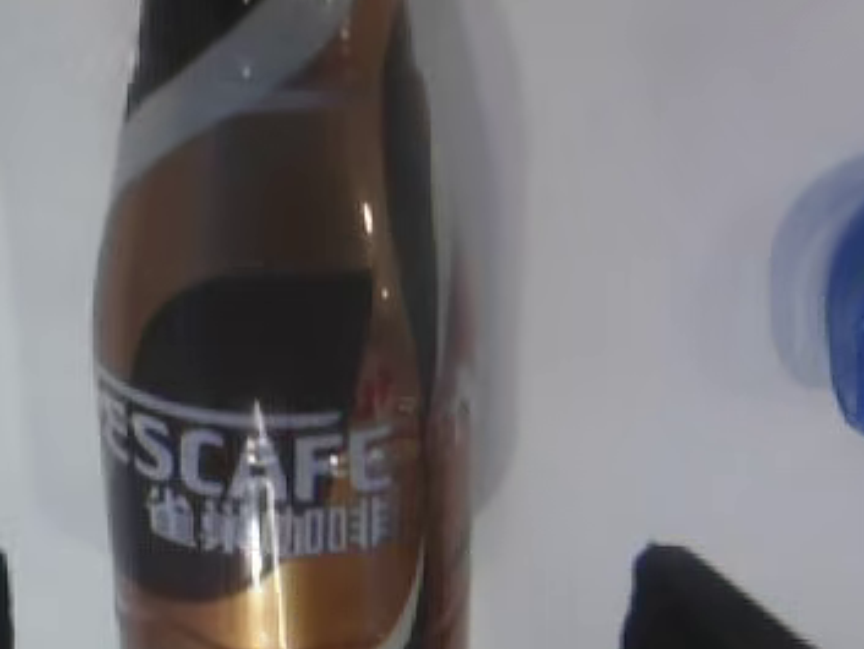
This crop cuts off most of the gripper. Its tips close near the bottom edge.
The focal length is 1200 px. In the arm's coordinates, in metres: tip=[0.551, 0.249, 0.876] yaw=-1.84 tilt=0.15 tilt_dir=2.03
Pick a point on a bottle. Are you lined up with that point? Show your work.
Bottle: pixel (280, 322)
Spot straight below the gripper: (351, 418)
Offset right in the picture: about -0.010 m
Offset up in the picture: about 0.013 m
Picture right, in the arm's axes = (cos(yaw), sin(yaw)) = (cos(-1.84), sin(-1.84)) = (-0.266, -0.964)
Picture up, in the arm's axes = (-sin(yaw), cos(yaw)) = (0.964, -0.266)
Move = offset right * picture right + offset up * picture up = -0.010 * (-0.266, -0.964) + 0.013 * (0.964, -0.266) = (0.015, 0.006) m
Goal = tip + move = (0.551, 0.249) + (0.015, 0.006) = (0.566, 0.255) m
Distance to move = sqrt(0.015^2 + 0.006^2) = 0.016 m
Lined up (within 0.02 m)? 0.016 < 0.02, so yes
